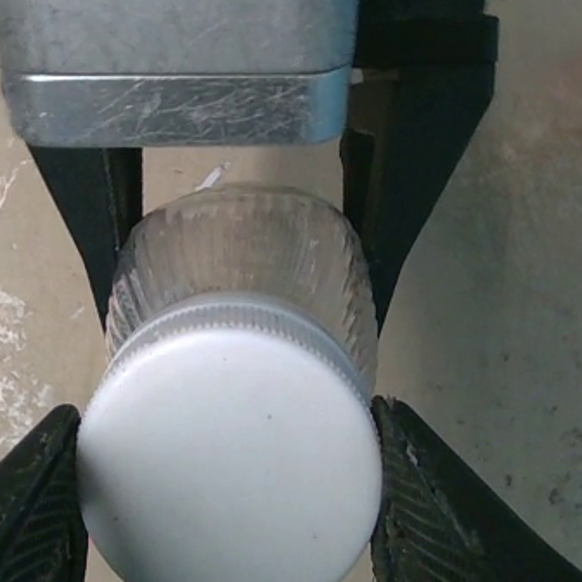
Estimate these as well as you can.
how far to the white cap @ <229, 459> from the fingertips
A. 1.2 cm
B. 2.5 cm
C. 5.2 cm
A.
